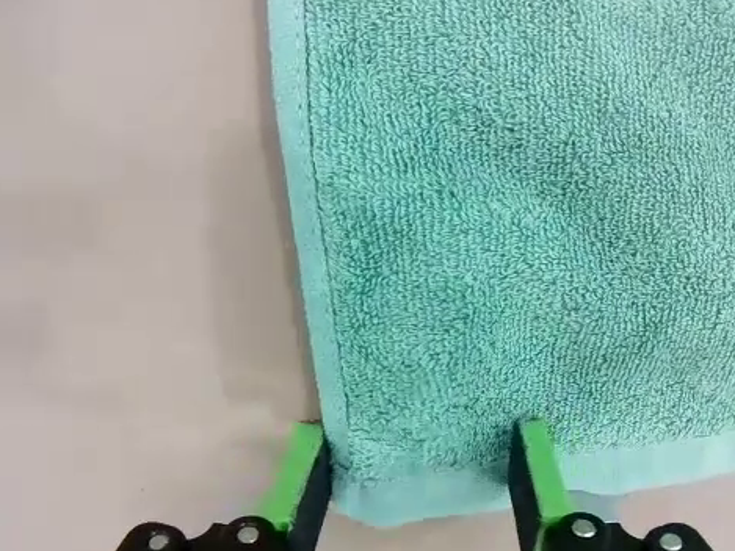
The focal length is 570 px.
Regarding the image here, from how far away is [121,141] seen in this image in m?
0.123

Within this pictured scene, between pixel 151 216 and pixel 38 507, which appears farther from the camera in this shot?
pixel 38 507

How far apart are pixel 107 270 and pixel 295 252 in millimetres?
49

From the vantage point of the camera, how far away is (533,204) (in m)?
0.129

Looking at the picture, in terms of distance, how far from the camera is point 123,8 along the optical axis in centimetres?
11.3

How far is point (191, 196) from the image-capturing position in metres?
0.127

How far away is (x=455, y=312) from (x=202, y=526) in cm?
10.3

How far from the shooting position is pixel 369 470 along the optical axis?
15.0 cm

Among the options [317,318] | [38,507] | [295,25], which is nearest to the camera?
[295,25]

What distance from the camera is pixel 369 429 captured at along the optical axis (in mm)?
147

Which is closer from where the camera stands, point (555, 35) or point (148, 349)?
point (555, 35)

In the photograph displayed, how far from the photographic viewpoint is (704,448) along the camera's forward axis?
0.154 metres

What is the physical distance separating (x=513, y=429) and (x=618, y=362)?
3.4 cm

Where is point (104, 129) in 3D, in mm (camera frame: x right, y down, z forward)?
(-62, -35, 122)

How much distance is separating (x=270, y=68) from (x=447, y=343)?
0.078 meters

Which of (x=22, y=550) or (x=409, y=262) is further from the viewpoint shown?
(x=22, y=550)

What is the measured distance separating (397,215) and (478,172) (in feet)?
0.069

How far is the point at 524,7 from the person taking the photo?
0.114 m

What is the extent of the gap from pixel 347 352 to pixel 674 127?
0.326ft

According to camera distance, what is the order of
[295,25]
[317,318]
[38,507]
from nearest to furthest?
[295,25] → [317,318] → [38,507]

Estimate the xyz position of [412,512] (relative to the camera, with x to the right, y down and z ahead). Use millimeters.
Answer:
(13, 70, 157)

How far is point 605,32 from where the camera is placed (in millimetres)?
116

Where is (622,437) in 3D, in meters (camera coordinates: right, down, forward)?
(0.075, 0.047, 0.151)
